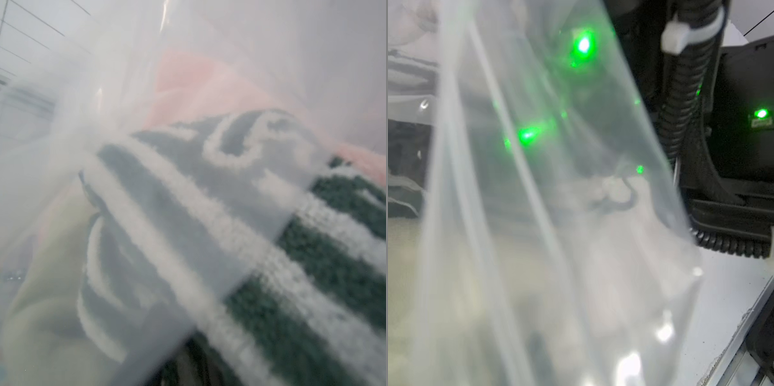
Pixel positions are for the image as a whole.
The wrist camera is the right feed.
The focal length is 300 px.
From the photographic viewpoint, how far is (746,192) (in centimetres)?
14.0

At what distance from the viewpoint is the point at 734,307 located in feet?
1.307

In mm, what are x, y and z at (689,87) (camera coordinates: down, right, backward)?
(-33, 34, -109)

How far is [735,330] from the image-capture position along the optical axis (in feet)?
1.286

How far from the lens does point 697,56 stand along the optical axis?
100 millimetres

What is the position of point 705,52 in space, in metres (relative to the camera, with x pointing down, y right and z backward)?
(-0.040, 0.036, -0.100)

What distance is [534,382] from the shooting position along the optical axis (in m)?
0.074

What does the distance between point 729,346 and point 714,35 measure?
0.366 metres

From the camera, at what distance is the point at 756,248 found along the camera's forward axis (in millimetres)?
148

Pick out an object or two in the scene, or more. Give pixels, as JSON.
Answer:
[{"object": "vacuum bag", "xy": [536, 255]}]

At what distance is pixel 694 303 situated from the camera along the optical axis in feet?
1.202

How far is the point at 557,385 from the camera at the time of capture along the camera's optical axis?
26.0cm

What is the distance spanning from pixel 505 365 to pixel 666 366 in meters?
0.168
